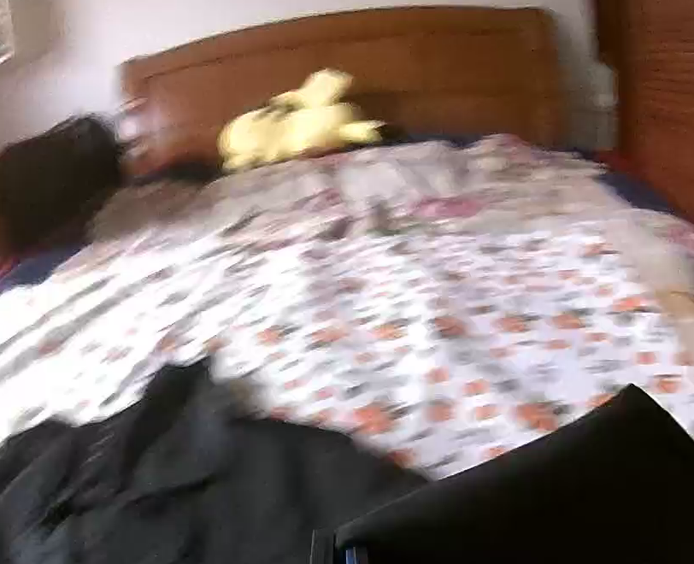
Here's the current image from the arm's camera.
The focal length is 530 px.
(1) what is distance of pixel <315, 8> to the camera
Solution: The camera sees pixel <315, 8> at a depth of 168.2 cm.
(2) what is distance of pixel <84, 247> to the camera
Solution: The camera sees pixel <84, 247> at a depth of 126.1 cm.
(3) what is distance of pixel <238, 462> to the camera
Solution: The camera sees pixel <238, 462> at a depth of 37.1 cm.
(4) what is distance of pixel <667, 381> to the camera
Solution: The camera sees pixel <667, 381> at a depth of 39.6 cm.
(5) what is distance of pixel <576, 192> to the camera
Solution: The camera sees pixel <576, 192> at a depth of 109.5 cm.
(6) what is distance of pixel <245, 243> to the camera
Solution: The camera sees pixel <245, 243> at a depth of 101.5 cm.
